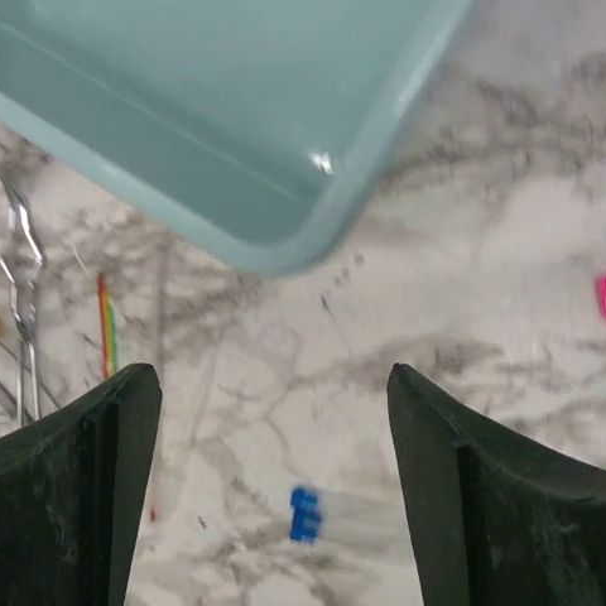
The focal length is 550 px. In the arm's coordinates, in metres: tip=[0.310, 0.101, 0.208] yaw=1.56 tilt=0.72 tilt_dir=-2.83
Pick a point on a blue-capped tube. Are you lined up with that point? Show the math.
Blue-capped tube: pixel (302, 514)
Where the gripper would land if lowered straight down: (371, 276)
Offset right in the image ≈ -0.044 m
Offset up in the image ≈ -0.166 m
Image right, in the arm's axes = (cos(yaw), sin(yaw)) = (cos(1.56), sin(1.56)) = (0.011, 1.000)
Image up, in the arm's axes = (-sin(yaw), cos(yaw)) = (-1.000, 0.011)
Move = offset right · image right + offset up · image up = -0.044 · (0.011, 1.000) + (-0.166) · (-1.000, 0.011) = (0.166, -0.046) m
New position = tip + move = (0.310, 0.101) + (0.166, -0.046) = (0.476, 0.055) m
Distance to move = √(0.166² + (-0.046)²) = 0.172 m
Lined up (within 0.02 m)? 0.172 ≥ 0.02, so no
